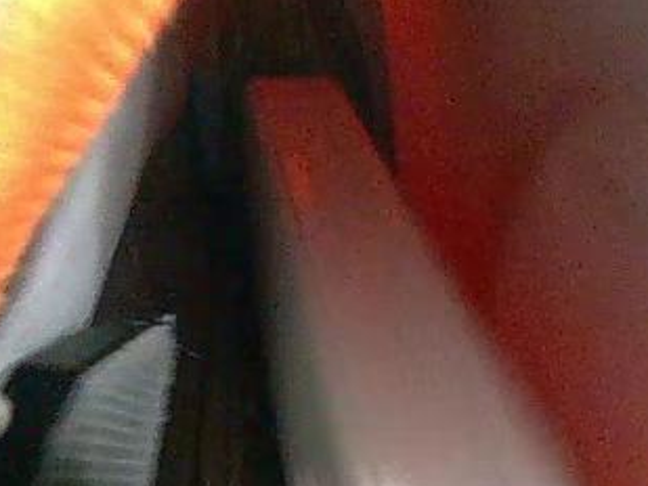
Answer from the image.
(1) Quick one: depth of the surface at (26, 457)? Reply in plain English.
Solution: Its depth is about 0.067 m.
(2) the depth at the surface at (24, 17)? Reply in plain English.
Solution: Estimated at 0.059 m.
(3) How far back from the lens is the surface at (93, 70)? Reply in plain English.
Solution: 0.064 m.
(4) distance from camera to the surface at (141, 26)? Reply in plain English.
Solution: Estimated at 0.067 m.
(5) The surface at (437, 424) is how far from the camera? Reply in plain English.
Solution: I'd estimate 0.091 m.
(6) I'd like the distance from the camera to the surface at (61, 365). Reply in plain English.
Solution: The surface at (61, 365) sits about 0.079 m away.
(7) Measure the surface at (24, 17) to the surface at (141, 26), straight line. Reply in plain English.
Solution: Just about 0.010 m.
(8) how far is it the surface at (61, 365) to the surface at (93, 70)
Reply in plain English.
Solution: That's roughly 0.029 m.
